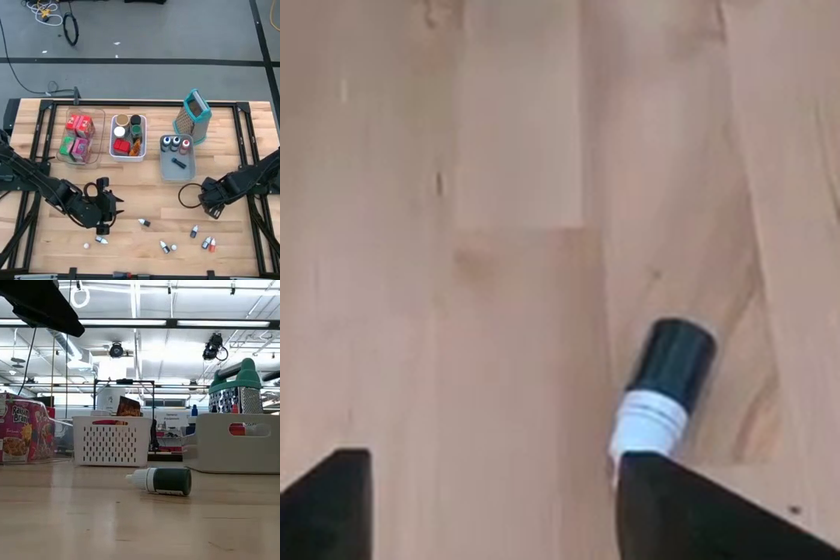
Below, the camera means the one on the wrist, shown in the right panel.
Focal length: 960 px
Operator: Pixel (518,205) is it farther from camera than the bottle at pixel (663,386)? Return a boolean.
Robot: True
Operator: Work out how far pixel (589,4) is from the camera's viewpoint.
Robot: I'd estimate 36 cm.
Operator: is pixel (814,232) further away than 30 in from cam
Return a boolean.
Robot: False
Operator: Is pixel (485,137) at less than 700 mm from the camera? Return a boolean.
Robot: True
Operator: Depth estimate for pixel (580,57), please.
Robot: I'd estimate 35 cm.
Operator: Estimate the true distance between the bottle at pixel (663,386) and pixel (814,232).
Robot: It comes to 8 cm.
